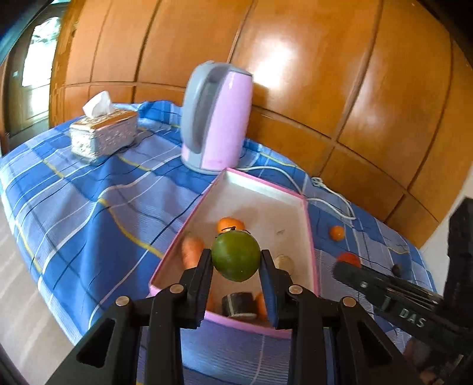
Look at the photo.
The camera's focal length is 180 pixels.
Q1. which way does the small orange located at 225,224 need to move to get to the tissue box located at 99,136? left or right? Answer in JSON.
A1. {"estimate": "left"}

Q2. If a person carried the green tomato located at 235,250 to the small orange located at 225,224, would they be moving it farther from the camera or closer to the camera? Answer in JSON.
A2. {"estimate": "farther"}

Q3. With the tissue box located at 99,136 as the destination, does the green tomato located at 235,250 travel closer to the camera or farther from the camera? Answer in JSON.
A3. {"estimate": "farther"}

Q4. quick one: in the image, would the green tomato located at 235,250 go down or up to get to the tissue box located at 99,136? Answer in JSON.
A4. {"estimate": "up"}

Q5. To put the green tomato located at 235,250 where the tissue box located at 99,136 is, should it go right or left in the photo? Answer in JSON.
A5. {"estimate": "left"}

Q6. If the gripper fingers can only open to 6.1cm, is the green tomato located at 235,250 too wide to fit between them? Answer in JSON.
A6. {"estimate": false}

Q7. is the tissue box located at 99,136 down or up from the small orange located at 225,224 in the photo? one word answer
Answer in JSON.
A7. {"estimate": "up"}

